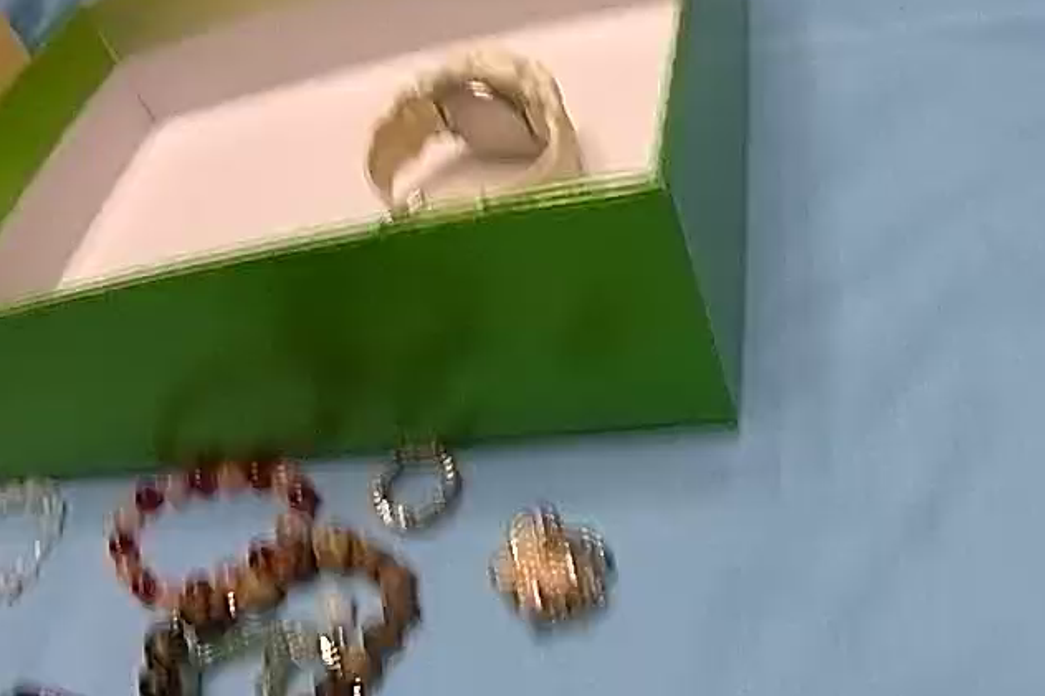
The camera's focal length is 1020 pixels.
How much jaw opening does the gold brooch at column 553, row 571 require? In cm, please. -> 2.4cm
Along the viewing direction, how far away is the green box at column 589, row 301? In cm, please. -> 20.2cm
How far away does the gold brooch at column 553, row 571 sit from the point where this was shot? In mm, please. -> 207mm
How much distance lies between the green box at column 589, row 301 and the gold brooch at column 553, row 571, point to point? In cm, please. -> 5.5cm
